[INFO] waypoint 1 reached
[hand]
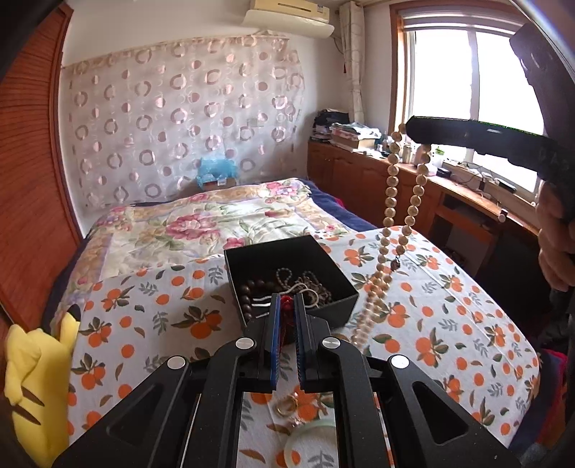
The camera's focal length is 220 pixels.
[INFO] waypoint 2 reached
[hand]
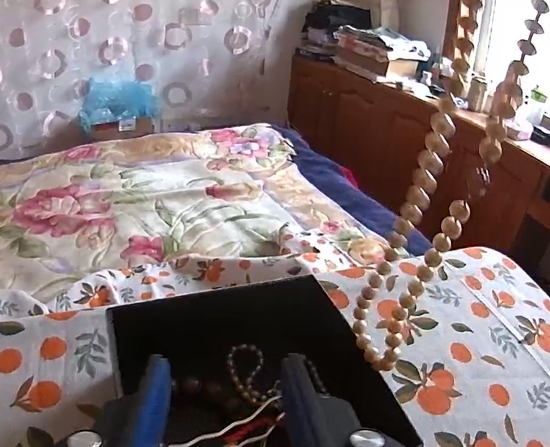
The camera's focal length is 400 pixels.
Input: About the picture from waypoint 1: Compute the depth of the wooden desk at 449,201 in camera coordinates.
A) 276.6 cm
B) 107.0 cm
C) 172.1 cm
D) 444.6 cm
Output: B) 107.0 cm
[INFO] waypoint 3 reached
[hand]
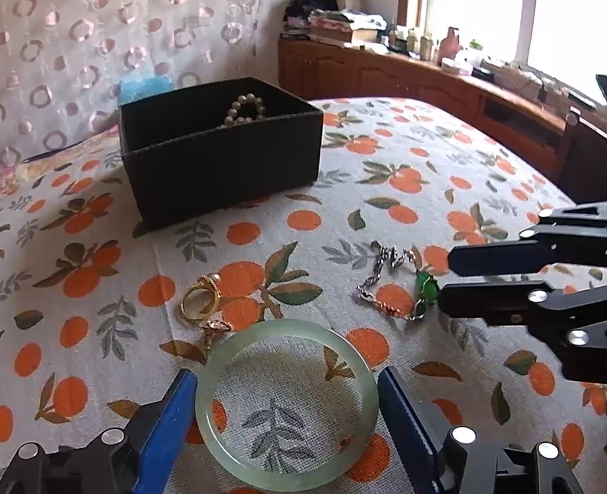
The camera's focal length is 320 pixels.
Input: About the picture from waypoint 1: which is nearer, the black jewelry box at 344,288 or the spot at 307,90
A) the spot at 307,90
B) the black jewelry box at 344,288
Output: B) the black jewelry box at 344,288
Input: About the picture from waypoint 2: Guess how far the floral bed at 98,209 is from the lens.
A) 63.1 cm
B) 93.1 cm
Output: B) 93.1 cm
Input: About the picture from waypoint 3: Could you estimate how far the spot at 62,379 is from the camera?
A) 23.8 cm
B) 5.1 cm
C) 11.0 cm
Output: C) 11.0 cm
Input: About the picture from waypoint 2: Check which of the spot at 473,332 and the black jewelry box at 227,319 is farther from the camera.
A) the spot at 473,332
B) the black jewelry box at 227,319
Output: A) the spot at 473,332
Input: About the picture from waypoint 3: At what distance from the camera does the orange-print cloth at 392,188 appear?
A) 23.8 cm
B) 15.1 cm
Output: A) 23.8 cm
